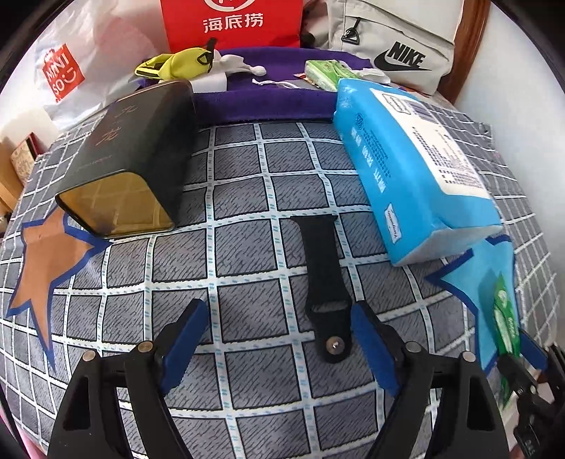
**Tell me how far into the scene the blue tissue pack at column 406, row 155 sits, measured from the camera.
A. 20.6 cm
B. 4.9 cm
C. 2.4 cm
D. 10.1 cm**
D

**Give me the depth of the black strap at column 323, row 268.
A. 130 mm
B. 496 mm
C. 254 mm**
A

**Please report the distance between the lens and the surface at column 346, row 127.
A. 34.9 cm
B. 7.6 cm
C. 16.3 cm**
C

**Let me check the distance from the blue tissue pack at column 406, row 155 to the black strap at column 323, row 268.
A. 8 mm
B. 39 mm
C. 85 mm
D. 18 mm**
C

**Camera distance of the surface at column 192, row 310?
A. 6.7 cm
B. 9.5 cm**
B

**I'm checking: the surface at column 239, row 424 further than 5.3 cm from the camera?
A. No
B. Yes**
B

